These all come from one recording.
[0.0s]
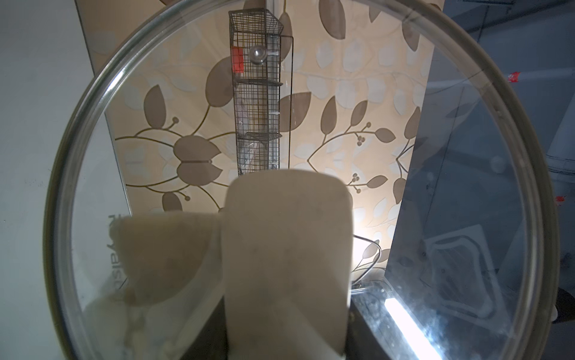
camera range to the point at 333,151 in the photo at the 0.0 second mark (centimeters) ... 66.6
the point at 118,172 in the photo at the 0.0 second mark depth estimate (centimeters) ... 50.6
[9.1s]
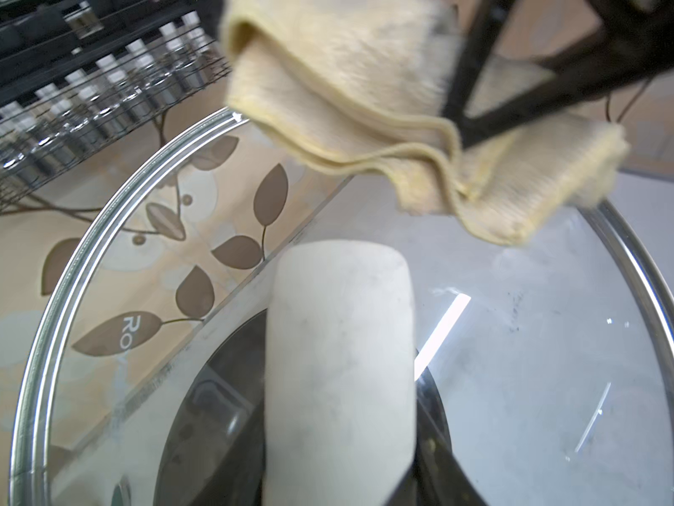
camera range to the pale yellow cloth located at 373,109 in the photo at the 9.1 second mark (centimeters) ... 10.8
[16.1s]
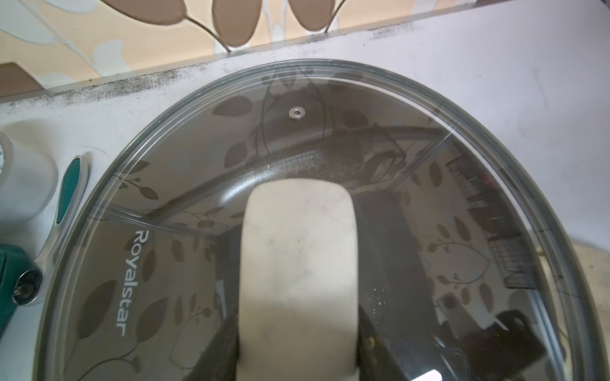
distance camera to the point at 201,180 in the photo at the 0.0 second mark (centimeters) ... 64.2
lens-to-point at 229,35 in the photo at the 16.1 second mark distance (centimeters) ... 33.4
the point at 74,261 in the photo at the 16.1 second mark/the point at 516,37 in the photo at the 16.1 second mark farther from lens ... point at 516,37 in the photo at the 16.1 second mark
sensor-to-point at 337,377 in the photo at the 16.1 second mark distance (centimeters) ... 7.5
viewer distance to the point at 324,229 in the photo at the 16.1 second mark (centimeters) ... 8.4
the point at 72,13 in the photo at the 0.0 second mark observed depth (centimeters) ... 39.2
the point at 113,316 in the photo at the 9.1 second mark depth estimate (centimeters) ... 44.6
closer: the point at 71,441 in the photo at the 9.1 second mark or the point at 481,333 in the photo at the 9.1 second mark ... point at 481,333 in the photo at the 9.1 second mark
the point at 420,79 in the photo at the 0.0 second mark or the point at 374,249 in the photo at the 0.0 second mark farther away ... point at 374,249 in the photo at the 0.0 second mark
